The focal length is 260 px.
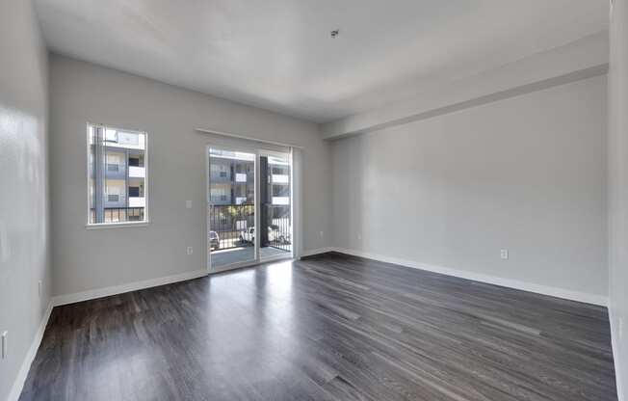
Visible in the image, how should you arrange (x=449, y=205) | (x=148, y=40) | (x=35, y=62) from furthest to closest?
(x=449, y=205) > (x=148, y=40) > (x=35, y=62)

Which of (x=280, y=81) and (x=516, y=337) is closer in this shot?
(x=516, y=337)

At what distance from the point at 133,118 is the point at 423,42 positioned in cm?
368

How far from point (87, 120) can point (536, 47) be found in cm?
523

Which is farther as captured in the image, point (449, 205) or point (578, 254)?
point (449, 205)

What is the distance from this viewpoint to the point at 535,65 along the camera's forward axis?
304 cm

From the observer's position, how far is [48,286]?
279 centimetres

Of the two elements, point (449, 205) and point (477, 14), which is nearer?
point (477, 14)

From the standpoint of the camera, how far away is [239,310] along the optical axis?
9.44 feet

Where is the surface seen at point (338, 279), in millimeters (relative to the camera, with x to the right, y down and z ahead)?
(375, 1198, 4008)

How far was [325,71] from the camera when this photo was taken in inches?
135

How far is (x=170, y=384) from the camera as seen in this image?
5.72 feet

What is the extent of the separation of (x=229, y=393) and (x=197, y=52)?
10.7ft

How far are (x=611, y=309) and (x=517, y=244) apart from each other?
1252 millimetres

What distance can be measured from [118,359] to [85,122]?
2736 millimetres

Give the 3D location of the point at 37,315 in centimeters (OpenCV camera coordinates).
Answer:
(-233, 97, 221)

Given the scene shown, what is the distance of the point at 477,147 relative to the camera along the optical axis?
3869 millimetres

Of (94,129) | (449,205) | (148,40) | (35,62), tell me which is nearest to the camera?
(35,62)

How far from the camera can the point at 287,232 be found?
217 inches

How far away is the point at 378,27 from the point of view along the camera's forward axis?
8.35 ft

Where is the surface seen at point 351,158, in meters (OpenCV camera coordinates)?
(0.80, -0.91, 5.70)

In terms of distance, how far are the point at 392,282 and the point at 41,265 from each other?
396cm

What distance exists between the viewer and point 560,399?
1.59 m
